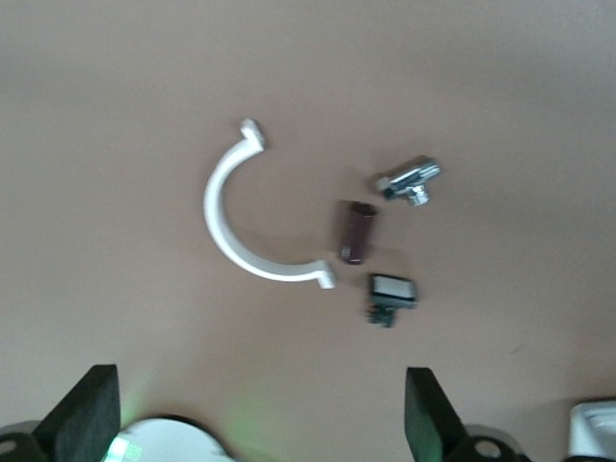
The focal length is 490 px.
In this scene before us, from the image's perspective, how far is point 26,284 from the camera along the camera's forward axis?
591 millimetres

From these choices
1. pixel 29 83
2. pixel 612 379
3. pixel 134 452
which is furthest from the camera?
pixel 134 452

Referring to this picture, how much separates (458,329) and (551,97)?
0.28 meters

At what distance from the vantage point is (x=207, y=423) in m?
0.69

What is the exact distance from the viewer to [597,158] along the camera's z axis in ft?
1.55

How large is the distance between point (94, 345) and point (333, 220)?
362mm

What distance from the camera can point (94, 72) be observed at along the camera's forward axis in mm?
461

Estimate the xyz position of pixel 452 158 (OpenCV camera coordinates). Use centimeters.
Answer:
(14.2, -7.2, 48.2)

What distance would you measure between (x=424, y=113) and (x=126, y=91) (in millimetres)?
292

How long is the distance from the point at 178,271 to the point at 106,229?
0.10 metres

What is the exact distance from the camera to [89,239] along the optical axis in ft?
1.82

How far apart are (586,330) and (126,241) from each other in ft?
1.77

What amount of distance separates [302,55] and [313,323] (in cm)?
30.9

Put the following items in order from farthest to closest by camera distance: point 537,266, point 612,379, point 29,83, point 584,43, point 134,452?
point 134,452
point 612,379
point 537,266
point 29,83
point 584,43

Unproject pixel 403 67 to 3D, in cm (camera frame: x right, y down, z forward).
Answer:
(8.7, -15.1, 44.3)

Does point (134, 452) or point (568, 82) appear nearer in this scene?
point (568, 82)

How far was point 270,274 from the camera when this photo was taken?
1.763 ft

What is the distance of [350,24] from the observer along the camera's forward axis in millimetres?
428

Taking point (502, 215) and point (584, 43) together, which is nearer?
point (584, 43)

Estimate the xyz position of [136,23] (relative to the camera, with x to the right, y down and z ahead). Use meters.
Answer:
(-0.160, -0.193, 0.437)

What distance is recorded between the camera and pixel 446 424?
12.0 centimetres

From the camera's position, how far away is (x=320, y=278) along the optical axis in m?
0.53

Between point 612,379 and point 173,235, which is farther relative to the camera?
point 612,379
